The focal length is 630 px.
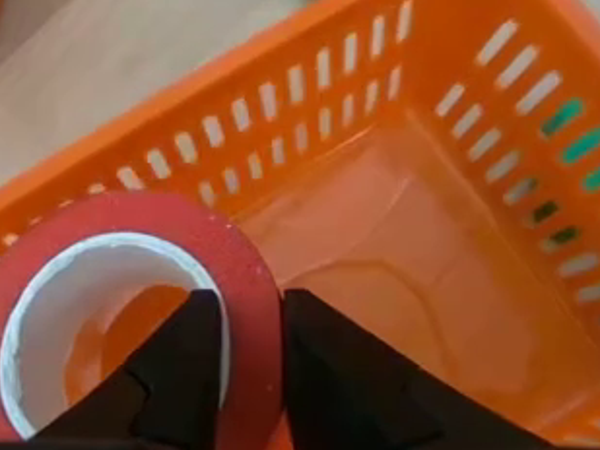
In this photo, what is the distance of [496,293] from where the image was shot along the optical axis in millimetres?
169

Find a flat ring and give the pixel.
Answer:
[115, 328]

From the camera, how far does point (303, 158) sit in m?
0.169

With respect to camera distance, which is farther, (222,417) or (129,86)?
(129,86)

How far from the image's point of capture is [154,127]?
117 mm

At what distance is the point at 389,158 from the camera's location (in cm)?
17.5

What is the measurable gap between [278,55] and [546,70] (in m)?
0.056

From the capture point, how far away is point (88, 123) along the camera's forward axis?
17.5 centimetres

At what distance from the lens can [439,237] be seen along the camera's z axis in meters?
0.171

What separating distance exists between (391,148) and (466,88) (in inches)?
1.00

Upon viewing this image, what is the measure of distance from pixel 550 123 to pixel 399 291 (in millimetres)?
53

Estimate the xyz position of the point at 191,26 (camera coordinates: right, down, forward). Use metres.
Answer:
(-0.033, -0.059, 0.183)

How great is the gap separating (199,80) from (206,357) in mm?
60

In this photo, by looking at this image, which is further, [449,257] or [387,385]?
[449,257]

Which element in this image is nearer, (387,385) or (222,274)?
(387,385)

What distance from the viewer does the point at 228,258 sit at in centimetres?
10.5

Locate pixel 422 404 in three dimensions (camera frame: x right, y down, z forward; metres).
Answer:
(0.012, 0.019, 0.070)

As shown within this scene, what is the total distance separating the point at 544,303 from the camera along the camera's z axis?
169 mm
